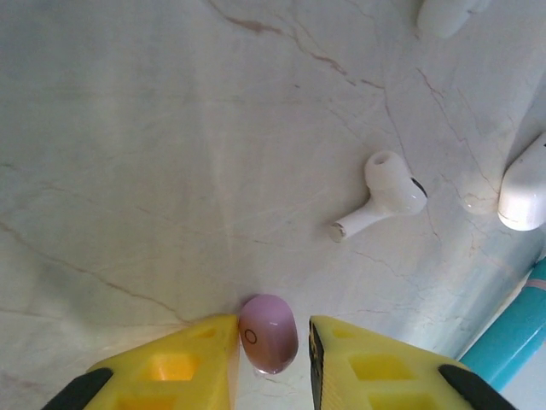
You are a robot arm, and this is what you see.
Input: How far back from the point at (332,134) is the point at (340,304) along the optical axis (centimetres)? Number only.
Output: 3.8
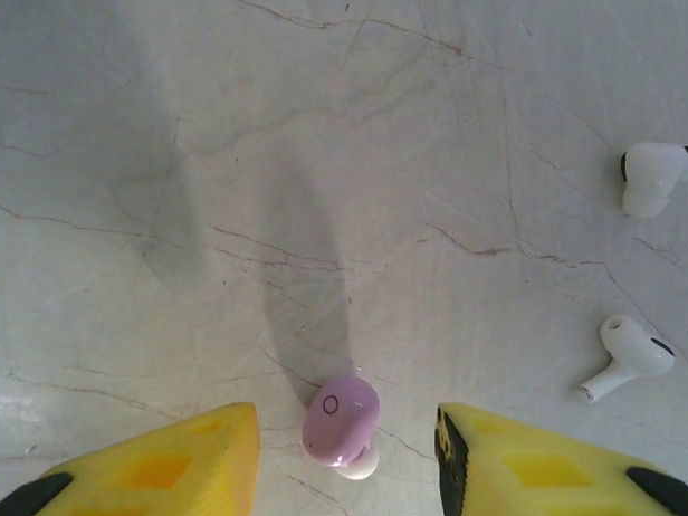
Input: How far back from the point at (256,382) is the point at (594,380) along the optical axis (centimetres)? Number only.
Output: 3.9
